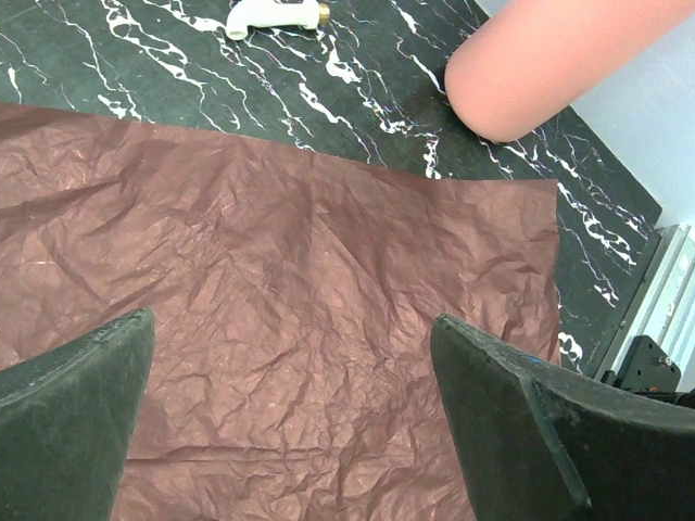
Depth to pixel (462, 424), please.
12.6cm
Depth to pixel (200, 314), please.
36.8cm
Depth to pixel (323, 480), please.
37.9cm
